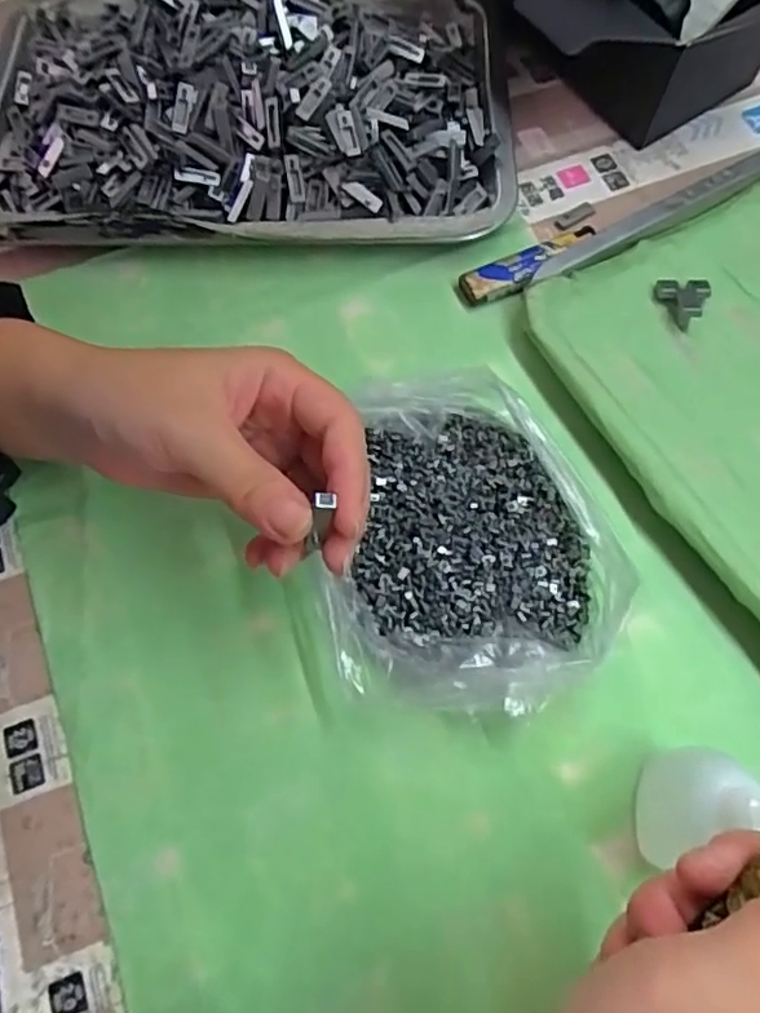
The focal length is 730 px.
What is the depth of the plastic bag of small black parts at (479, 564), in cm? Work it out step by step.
Opposite edges: (479, 370), (479, 713)
Physical size ≈ 14.8 cm
Apparent size = 713 - 370 = 343 px
Depth = focal length × physical size / apparent size = 730 × 14.8 / 343 = 31.5 cm
